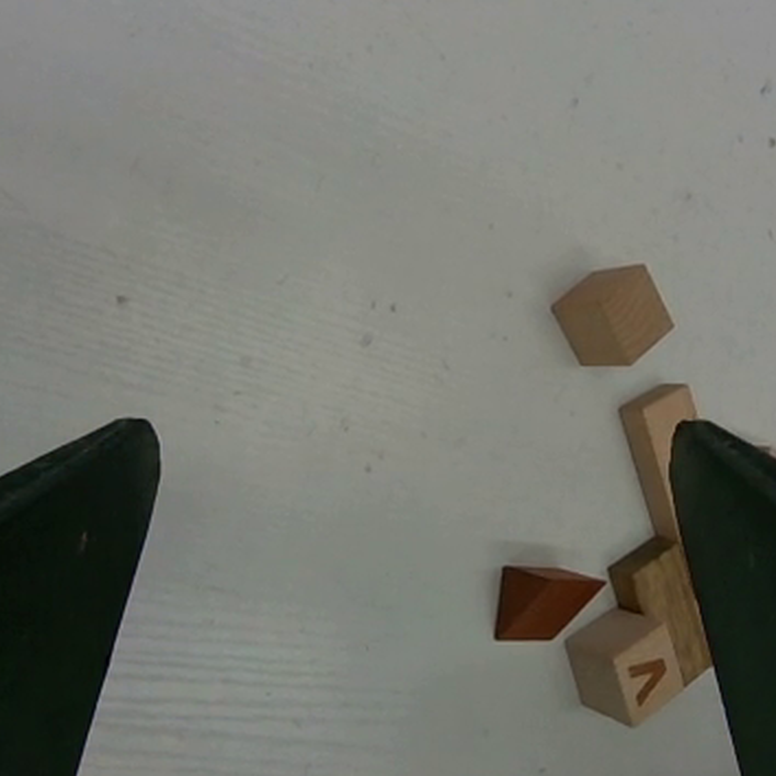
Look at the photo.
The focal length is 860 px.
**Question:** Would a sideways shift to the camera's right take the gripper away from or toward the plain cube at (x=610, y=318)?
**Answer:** toward

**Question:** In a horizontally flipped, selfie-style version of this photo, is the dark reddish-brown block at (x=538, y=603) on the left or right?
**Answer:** left

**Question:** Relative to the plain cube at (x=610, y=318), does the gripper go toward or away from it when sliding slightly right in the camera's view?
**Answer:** toward

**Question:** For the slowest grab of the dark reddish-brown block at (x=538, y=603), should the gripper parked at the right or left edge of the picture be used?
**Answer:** left

